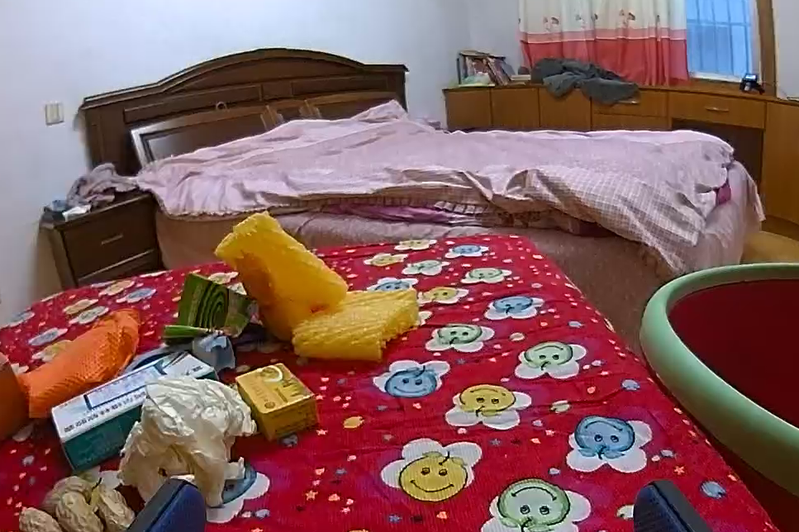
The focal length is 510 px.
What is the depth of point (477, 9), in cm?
346.0
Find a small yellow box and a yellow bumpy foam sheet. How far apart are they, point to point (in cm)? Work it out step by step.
Small yellow box: at (281, 406), depth ≈ 22.1 cm
Yellow bumpy foam sheet: at (363, 324), depth ≈ 28.5 cm
Offset across the image ≈ 4.8 cm
Depth offset = 28.5 − 22.1 = 6.4 cm
Distance = √(offset across the image² + depth offset²) = √(4.8² + 6.4²) = 8.0 cm
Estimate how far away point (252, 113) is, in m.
2.299
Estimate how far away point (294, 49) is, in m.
2.486
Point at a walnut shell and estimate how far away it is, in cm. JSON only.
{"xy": [38, 529], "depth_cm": 15.0}
